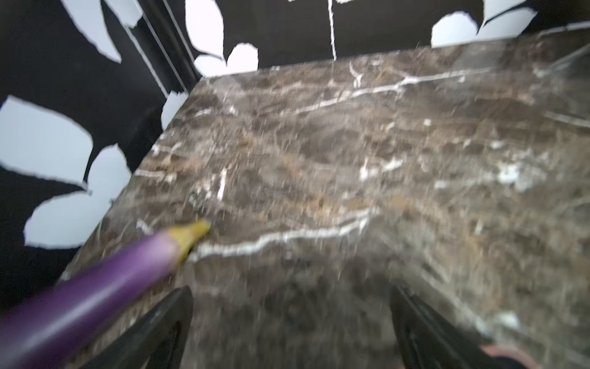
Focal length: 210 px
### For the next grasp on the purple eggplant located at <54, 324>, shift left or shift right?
Confirmed: left.

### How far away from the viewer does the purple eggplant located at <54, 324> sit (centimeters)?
13.2 centimetres from the camera.

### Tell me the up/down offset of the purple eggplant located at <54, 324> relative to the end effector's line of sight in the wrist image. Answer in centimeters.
Move 5.0 centimetres down.

